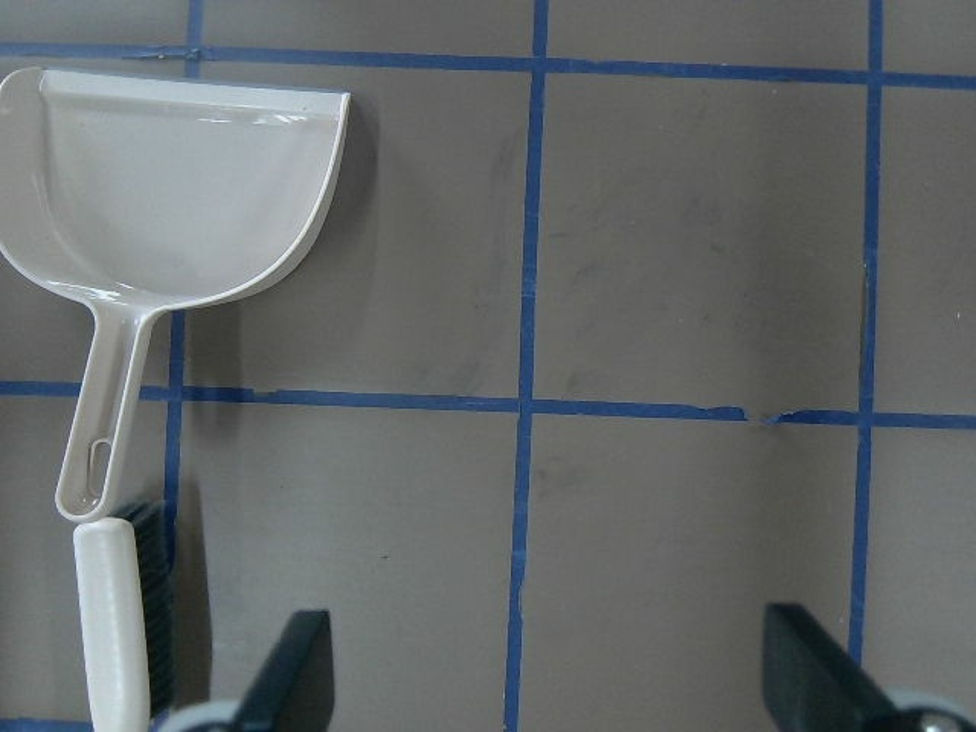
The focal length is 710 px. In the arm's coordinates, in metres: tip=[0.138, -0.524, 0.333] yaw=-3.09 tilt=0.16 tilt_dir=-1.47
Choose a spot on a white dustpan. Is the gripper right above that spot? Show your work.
White dustpan: at (176, 191)
Spot straight below the gripper: (515, 479)
Gap right in the picture: about -0.230 m
Gap up in the picture: about 0.204 m
Picture right, in the arm's axes = (cos(yaw), sin(yaw)) = (cos(-3.09), sin(-3.09)) = (-0.999, -0.052)
Picture up, in the arm's axes = (-sin(yaw), cos(yaw)) = (0.052, -0.999)
Move = gap right * picture right + gap up * picture up = -0.230 * (-0.999, -0.052) + 0.204 * (0.052, -0.999) = (0.240, -0.192) m
New position = tip + move = (0.138, -0.524) + (0.240, -0.192) = (0.378, -0.716) m
Length of the move = sqrt(0.240^2 + (-0.192)^2) = 0.307 m
Lined up (within 0.02 m)? 0.307 >= 0.02, so no
